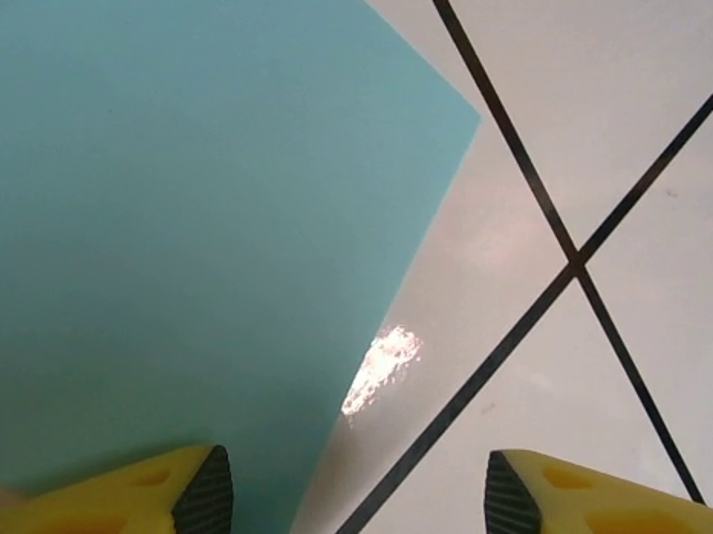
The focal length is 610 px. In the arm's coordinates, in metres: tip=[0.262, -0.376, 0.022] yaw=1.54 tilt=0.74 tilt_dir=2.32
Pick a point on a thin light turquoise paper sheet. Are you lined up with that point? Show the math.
Thin light turquoise paper sheet: at (94, 193)
Where the gripper would land if lowered vertically: (316, 454)
Offset right in the image ≈ -0.037 m
Offset up in the image ≈ 0.043 m
Image right, in the arm's axes = (cos(yaw), sin(yaw)) = (cos(1.54), sin(1.54)) = (0.031, 1.000)
Image up, in the arm's axes = (-sin(yaw), cos(yaw)) = (-1.000, 0.031)
Move = offset right × image right + offset up × image up = -0.037 × (0.031, 1.000) + 0.043 × (-1.000, 0.031) = (-0.044, -0.036) m
Goal = tip + move = (0.262, -0.376) + (-0.044, -0.036) = (0.218, -0.412) m
Length of the move = √((-0.044)² + (-0.036)²) = 0.057 m
Lined up (within 0.02 m)? 0.057 ≥ 0.02, so no
